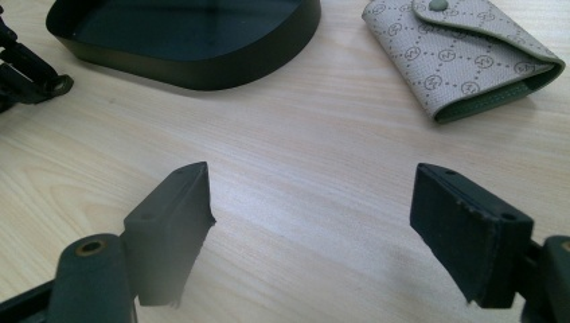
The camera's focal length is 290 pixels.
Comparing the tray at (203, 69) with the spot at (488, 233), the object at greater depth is the tray at (203, 69).
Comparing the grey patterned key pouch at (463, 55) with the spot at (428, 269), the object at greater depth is the grey patterned key pouch at (463, 55).
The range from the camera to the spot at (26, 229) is 19.2 cm.
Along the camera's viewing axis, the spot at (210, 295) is 14.2 cm out.
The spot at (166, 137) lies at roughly 20.5 cm from the camera.
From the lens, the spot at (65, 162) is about 21.7 cm away.
